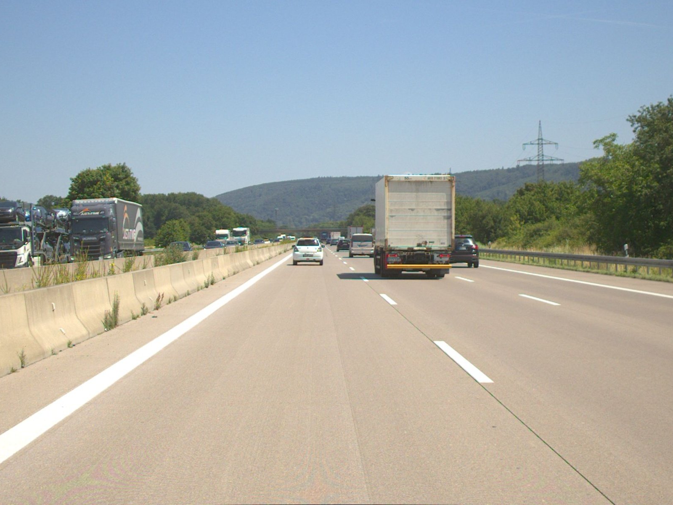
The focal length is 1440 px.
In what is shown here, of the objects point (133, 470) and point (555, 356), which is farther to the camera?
point (555, 356)

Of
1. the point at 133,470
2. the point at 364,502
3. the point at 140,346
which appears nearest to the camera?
the point at 364,502

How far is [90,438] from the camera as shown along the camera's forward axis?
10.8 m

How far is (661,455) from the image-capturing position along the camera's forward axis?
1019 centimetres

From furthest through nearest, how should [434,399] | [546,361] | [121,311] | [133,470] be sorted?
[121,311] → [546,361] → [434,399] → [133,470]

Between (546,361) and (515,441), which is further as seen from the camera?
(546,361)

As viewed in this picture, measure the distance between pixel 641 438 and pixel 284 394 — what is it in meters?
4.08

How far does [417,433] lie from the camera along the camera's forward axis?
36.8 feet

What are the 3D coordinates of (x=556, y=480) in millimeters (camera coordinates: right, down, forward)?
(1388, 1431, 9103)

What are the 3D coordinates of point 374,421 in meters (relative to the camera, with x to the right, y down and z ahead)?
(0.32, 1.39, 12.00)

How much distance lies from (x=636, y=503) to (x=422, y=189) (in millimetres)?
43468

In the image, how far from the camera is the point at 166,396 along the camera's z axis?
13802mm

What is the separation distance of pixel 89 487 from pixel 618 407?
19.5ft

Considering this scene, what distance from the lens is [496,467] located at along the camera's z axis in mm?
9631

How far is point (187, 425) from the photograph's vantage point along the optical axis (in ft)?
38.2

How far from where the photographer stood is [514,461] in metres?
9.90

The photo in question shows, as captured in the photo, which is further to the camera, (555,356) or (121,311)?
(121,311)

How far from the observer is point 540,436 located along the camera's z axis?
1120 cm

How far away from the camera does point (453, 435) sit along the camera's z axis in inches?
439

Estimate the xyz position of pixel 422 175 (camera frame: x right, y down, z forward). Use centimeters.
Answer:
(310, -274, 5162)

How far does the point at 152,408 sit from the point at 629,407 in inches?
169

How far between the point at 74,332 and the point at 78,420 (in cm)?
787

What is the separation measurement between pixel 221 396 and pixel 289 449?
357cm
